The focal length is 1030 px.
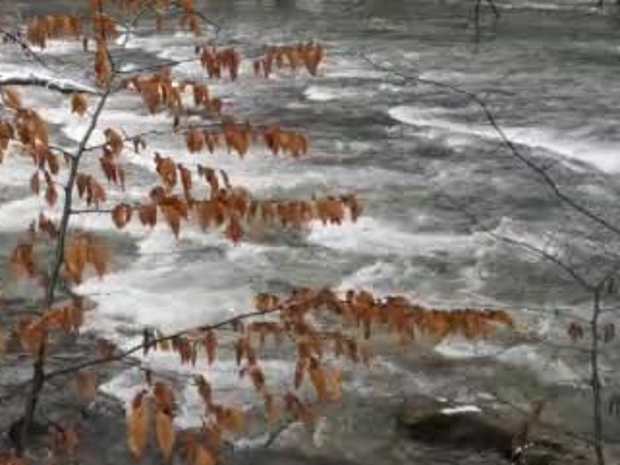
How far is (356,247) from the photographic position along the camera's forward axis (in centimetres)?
961

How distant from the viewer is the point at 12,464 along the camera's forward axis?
2.65 m

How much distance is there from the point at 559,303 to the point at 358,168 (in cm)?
441

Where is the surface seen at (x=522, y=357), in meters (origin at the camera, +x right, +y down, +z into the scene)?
(1.51, 0.89, 7.40)

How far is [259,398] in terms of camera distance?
22.3 ft

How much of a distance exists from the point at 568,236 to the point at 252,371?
734 centimetres

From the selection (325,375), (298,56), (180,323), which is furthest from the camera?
(180,323)

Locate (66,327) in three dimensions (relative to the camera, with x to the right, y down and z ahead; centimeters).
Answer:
(-68, 26, 286)

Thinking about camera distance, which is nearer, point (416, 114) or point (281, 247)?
point (281, 247)

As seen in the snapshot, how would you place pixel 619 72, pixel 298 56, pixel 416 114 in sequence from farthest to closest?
1. pixel 619 72
2. pixel 416 114
3. pixel 298 56

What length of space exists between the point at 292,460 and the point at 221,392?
0.96 m

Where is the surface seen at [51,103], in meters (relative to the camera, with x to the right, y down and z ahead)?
(-4.31, -2.15, 16.96)

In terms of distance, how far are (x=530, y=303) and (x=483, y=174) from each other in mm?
3858

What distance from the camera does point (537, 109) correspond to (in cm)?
1561

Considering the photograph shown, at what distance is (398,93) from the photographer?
17216mm

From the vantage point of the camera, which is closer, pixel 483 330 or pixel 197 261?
pixel 483 330

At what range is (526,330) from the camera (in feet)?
25.7

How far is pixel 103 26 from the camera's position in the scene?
10.9ft

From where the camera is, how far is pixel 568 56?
65.5ft

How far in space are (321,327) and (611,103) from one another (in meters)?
9.85

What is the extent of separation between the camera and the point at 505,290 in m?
8.63

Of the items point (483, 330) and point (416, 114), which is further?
point (416, 114)

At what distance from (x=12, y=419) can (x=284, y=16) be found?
2034 centimetres
